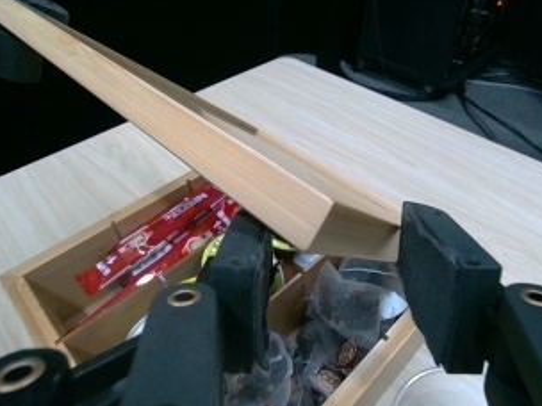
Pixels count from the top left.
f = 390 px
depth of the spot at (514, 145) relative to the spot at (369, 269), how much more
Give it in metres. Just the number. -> 1.227
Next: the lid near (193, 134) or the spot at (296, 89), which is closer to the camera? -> lid near (193, 134)
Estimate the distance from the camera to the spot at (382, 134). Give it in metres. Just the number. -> 0.505
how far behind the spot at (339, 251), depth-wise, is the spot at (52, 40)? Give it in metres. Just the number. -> 0.074
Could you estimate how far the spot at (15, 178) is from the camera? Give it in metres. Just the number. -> 0.480
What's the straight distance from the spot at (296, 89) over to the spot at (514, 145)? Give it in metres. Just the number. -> 1.303
